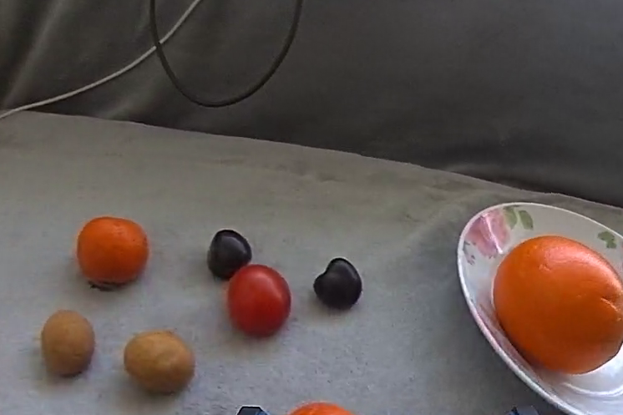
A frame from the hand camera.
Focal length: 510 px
Scanning the picture right to left like Arabic text, which would you reach first, the tomato near <255, 292> or the large orange near <562, 304>?
The large orange
Which way should the wrist shift in the image, right or left, to go from hovering above the tomato near <255, 292> to hovering above the large orange near <562, 304>?
Right
